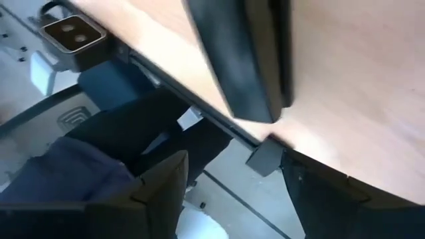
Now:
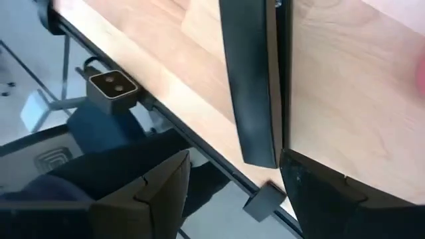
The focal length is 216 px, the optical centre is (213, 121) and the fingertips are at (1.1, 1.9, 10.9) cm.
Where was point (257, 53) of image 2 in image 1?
out of view
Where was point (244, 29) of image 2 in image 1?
out of view
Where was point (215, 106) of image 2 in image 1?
[197, 47]
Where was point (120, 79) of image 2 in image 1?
[81, 27]
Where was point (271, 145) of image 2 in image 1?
[264, 99]
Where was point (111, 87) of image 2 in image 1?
[71, 38]
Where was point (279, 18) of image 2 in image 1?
out of view
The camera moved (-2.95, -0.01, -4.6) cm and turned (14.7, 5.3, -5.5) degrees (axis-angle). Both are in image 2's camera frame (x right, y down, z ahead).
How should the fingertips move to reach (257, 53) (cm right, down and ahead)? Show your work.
Same point in image 1: out of view, so can't triangulate
Depth by eye ≈ 13.4 cm
Right of the camera = (x - centre x) · depth / focal length = (257 - 213) · 13.4 / 216 = 2.7 cm
Down from the camera = (y - centre y) · depth / focal length = (53 - 121) · 13.4 / 216 = -4.2 cm
Offset = (right, down, depth) - fingertips = (2.7, -4.2, 13.4) - (1.1, 1.9, 10.9) = (1.6, -6.1, 2.5) cm
Between the fingers? no
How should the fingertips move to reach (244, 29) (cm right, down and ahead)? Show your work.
Same point in image 1: out of view, so can't triangulate
Depth by eye ≈ 13.2 cm
Right of the camera = (x - centre x) · depth / focal length = (244 - 213) · 13.2 / 216 = 1.9 cm
Down from the camera = (y - centre y) · depth / focal length = (29 - 121) · 13.2 / 216 = -5.6 cm
Offset = (right, down, depth) - fingertips = (1.9, -5.6, 13.2) - (1.1, 1.9, 10.9) = (0.8, -7.5, 2.3) cm
Between the fingers? no
